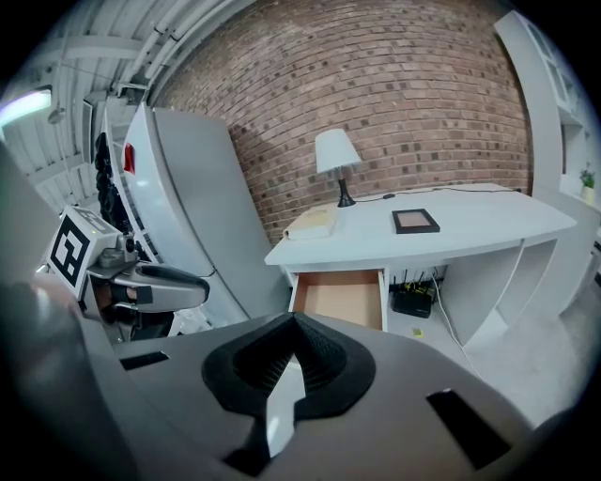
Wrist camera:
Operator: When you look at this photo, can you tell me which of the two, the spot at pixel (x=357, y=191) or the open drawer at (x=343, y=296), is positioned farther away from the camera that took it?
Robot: The spot at pixel (x=357, y=191) is more distant.
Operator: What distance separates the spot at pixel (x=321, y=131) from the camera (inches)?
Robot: Its depth is about 26.6 in.
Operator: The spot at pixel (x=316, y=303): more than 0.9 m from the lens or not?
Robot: No
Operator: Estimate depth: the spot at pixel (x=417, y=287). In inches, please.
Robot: 33.2 in or so.
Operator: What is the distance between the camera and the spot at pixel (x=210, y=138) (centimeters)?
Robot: Somewhere near 62.1 cm.
